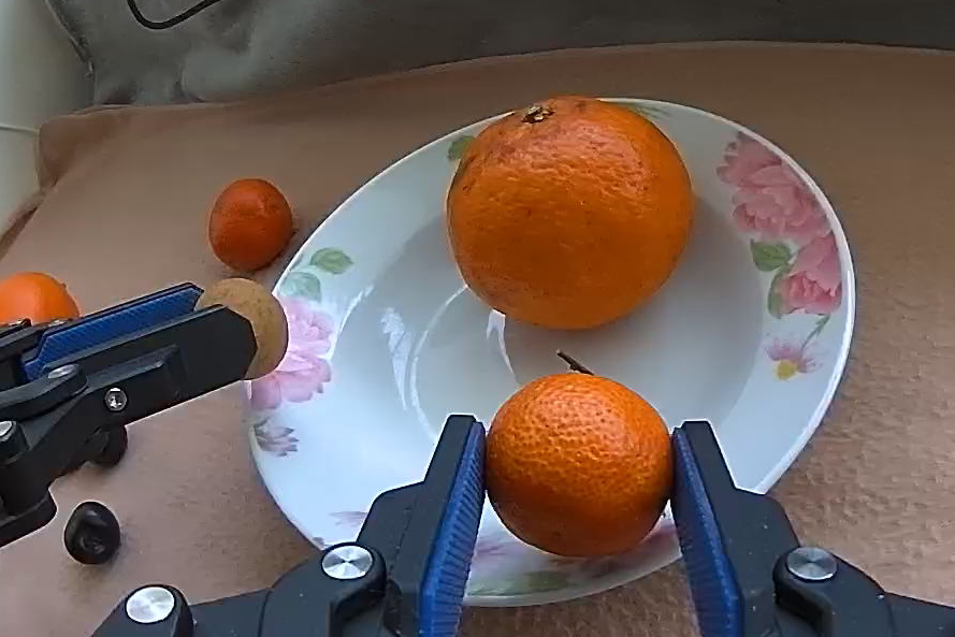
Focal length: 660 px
closer one (the flowered plate, the mandarin) - the mandarin
the large orange z-depth - 6 inches
spatial distance the large orange at pixel column 570, row 213 to the flowered plate at pixel column 814, row 332 - 3 inches
